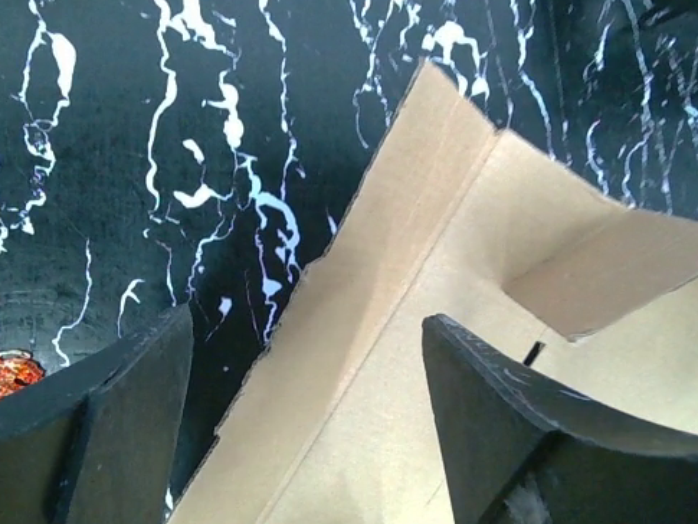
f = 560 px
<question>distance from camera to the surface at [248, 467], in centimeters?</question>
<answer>20.2 cm.</answer>
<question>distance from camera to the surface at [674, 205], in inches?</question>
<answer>12.5 in.</answer>
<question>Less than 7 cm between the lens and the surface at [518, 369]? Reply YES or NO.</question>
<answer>NO.</answer>
